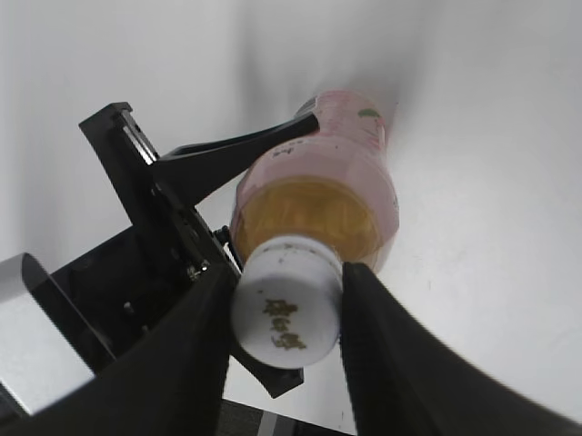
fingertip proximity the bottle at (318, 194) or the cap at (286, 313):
The cap.
